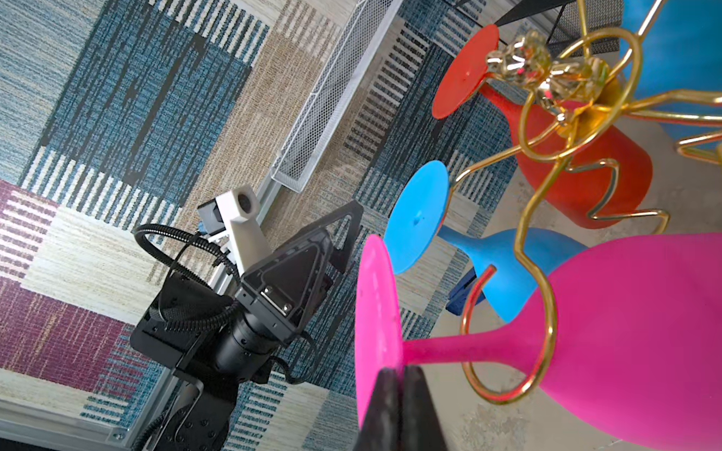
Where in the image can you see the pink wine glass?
(675, 339)

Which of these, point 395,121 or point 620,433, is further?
point 395,121

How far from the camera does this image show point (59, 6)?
55.9cm

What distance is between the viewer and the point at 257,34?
2.001 feet

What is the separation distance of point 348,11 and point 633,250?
0.62 m

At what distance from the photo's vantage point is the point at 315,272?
327 mm

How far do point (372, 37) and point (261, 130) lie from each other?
0.803ft

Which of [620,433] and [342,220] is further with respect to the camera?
[342,220]

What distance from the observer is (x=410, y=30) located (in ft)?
2.11

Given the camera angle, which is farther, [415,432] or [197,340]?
[197,340]

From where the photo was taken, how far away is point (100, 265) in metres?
0.67

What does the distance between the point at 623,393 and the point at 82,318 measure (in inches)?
31.29

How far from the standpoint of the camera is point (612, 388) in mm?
124

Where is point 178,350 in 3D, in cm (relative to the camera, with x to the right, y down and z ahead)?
(-17.1, 10.8, 38.7)

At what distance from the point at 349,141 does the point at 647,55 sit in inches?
20.55

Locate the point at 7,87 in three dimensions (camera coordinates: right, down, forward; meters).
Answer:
(-0.513, -0.194, 0.578)

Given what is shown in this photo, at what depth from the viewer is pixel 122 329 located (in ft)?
2.31

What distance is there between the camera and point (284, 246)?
33.2cm
